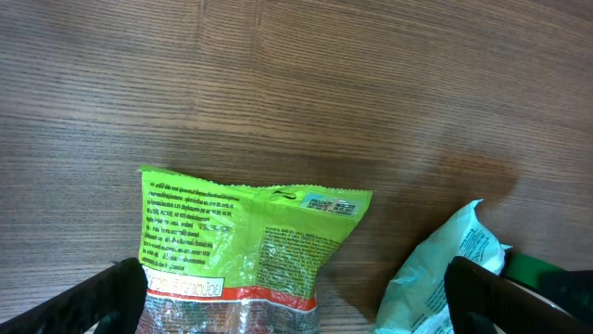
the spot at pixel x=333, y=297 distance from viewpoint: 23.2 centimetres
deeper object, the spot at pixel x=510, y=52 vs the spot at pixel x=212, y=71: the spot at pixel x=510, y=52
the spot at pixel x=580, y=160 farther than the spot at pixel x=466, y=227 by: 7.8 centimetres
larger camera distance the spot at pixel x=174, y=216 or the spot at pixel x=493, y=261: the spot at pixel x=493, y=261
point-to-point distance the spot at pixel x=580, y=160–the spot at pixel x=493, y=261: 16.7 centimetres
